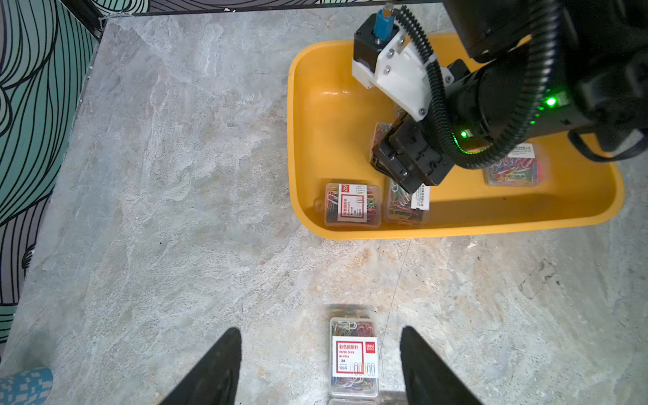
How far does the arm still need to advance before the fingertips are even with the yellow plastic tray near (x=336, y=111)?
~311 mm

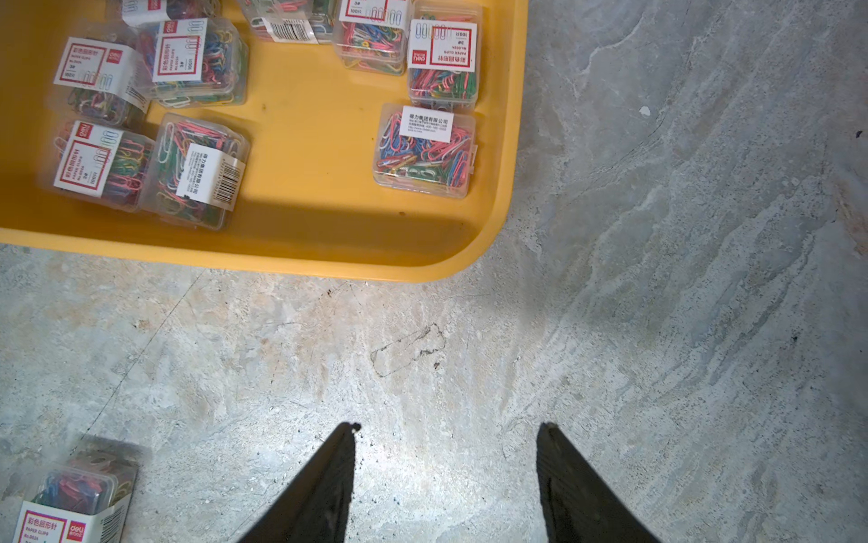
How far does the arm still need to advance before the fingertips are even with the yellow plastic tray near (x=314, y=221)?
~163 mm

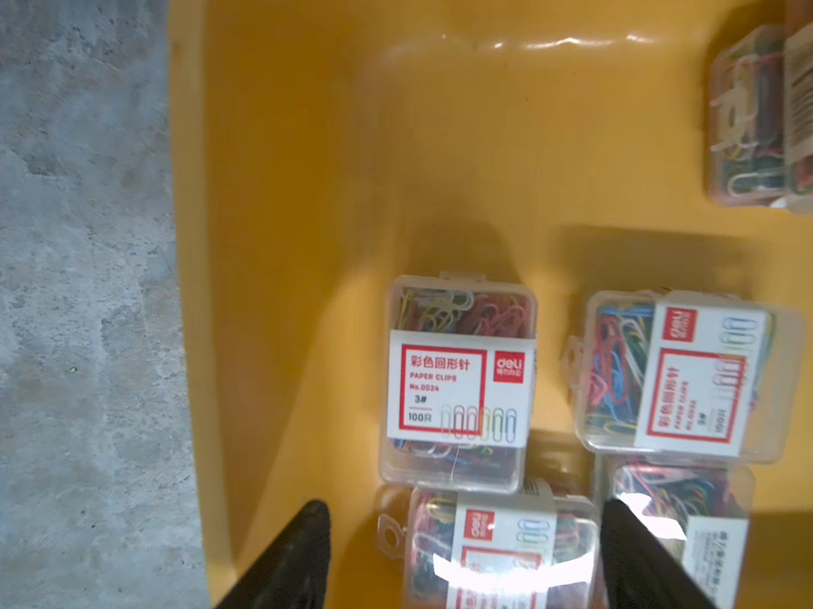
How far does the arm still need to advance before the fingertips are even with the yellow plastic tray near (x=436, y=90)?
~102 mm

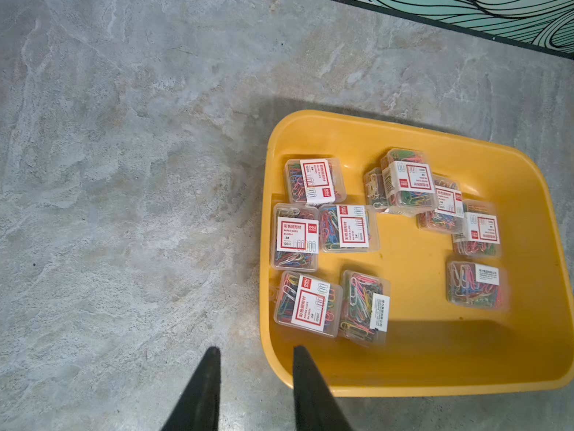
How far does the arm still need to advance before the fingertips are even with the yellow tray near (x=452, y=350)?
~141 mm

